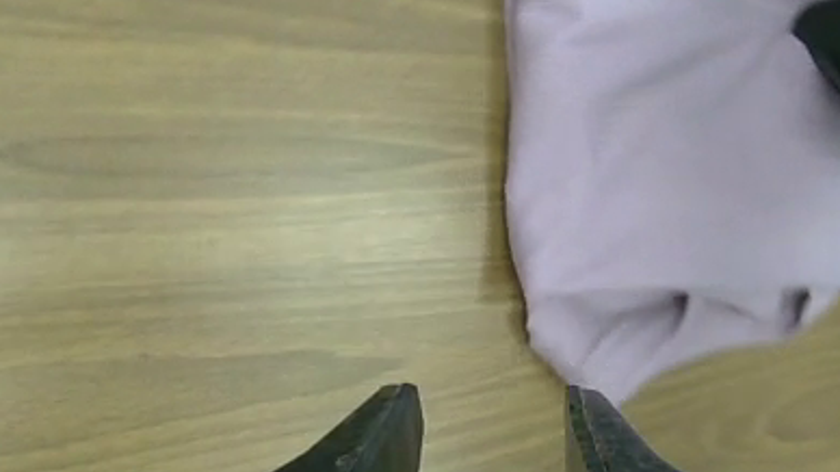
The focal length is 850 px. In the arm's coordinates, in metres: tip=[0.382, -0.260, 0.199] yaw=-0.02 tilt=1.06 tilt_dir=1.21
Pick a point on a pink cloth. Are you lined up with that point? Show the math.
Pink cloth: at (687, 200)
Spot straight below the gripper: (254, 387)
Error right in the image ≈ 0.188 m
Error up in the image ≈ 0.082 m
Image right, in the arm's axes = (cos(yaw), sin(yaw)) = (cos(-0.02), sin(-0.02)) = (1.000, -0.020)
Image up, in the arm's axes = (-sin(yaw), cos(yaw)) = (0.020, 1.000)
Move = error right × image right + error up × image up = 0.188 × (1.000, -0.020) + 0.082 × (0.020, 1.000) = (0.190, 0.078) m
Goal = tip + move = (0.382, -0.260) + (0.190, 0.078) = (0.572, -0.182) m
Distance to move = √(0.190² + 0.078²) = 0.205 m
Lined up (within 0.02 m)? 0.205 ≥ 0.02, so no
